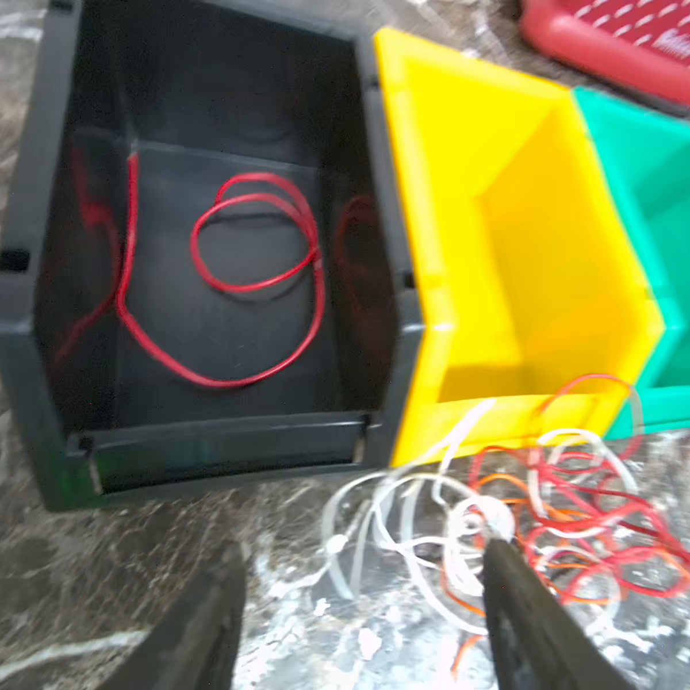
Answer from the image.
the black bin at <224, 89> lateral offset from jaws (inches; count right as positive): -2.6
fingers-to-black bin at <224, 89> vertical offset, gripper frame (inches; positive means up): 4.2
the yellow plastic bin at <538, 303> depth (inches): 9.0
the yellow plastic bin at <538, 303> lateral offset from jaws (inches; positive means right): 4.1
EE-frame vertical error the yellow plastic bin at <538, 303> (inches; use signs: + is up): 0.2
